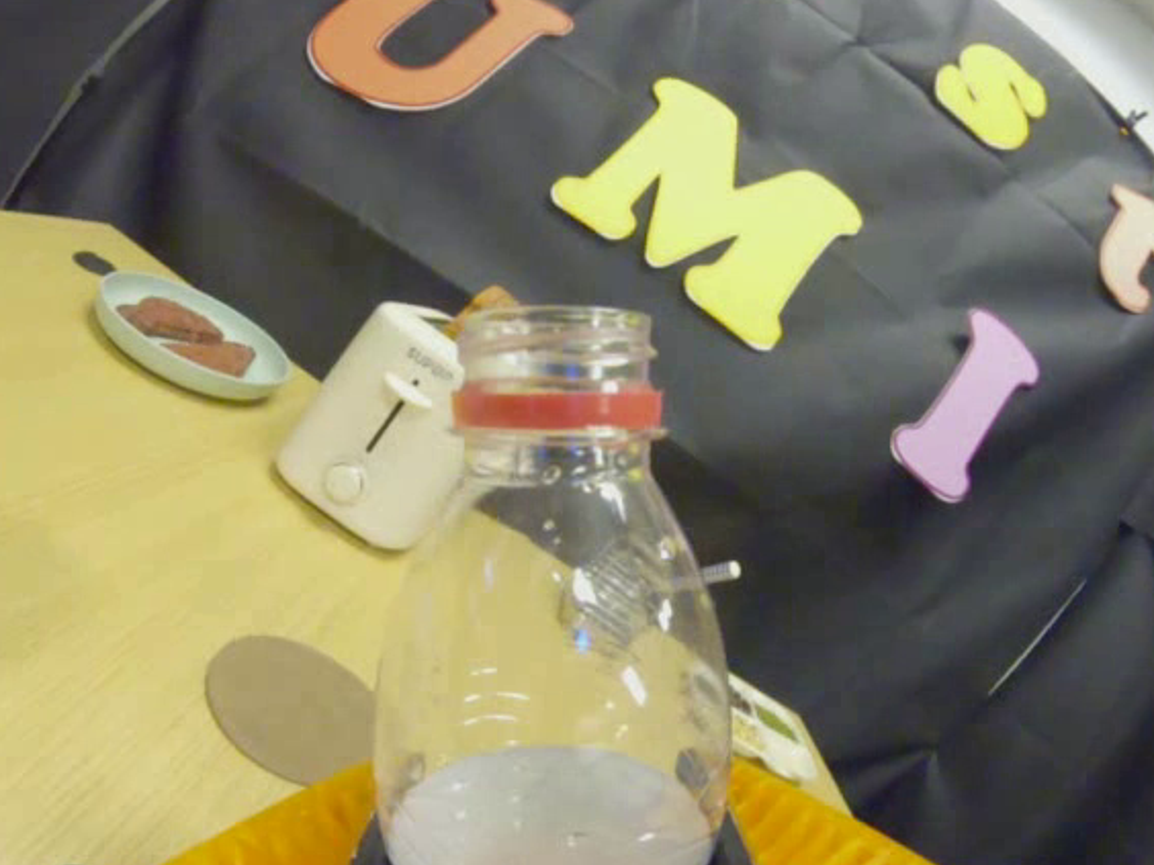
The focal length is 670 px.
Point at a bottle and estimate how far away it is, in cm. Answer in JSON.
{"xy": [553, 675], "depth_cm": 9.1}
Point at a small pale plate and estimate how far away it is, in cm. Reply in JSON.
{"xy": [125, 287], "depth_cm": 51.8}
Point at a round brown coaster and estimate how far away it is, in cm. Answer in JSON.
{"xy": [289, 700], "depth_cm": 26.2}
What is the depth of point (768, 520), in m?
0.827
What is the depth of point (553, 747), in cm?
9.0
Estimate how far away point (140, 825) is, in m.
0.165
